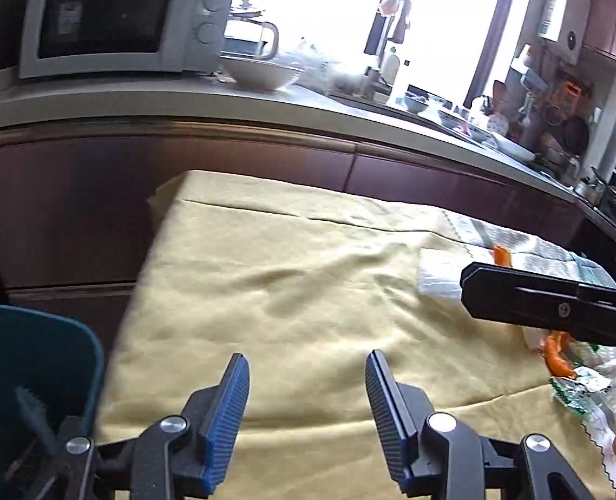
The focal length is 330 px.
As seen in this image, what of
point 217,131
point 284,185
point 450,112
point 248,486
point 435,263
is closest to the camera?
point 248,486

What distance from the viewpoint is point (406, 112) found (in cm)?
121.8

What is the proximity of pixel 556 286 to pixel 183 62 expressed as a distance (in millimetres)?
724

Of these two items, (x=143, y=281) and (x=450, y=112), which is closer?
(x=143, y=281)

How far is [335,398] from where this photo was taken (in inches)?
7.10

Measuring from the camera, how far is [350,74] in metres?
1.04

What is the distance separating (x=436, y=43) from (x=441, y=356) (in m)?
1.61

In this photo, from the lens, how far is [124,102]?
1.359 ft

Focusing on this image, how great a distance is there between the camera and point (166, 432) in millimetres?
69

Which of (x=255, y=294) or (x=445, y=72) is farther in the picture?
(x=445, y=72)

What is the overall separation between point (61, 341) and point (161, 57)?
57.2 centimetres

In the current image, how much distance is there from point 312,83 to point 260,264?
0.89m

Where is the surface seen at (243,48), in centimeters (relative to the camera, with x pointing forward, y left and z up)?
(87.9, 19.6, 62.5)

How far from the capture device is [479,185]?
0.86 meters

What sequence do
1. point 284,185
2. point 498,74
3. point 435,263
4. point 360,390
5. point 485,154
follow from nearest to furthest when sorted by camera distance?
point 360,390, point 435,263, point 284,185, point 485,154, point 498,74

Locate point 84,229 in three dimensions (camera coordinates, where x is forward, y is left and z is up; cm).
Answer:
(49.4, 39.4, 4.4)

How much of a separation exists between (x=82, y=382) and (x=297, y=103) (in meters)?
0.53

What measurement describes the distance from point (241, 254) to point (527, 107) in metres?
1.91

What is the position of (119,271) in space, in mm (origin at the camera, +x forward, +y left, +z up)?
(570, 363, -36)

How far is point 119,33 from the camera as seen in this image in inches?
18.96

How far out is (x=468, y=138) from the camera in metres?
1.17

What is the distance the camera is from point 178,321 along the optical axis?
0.20 meters

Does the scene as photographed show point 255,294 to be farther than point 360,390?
Yes
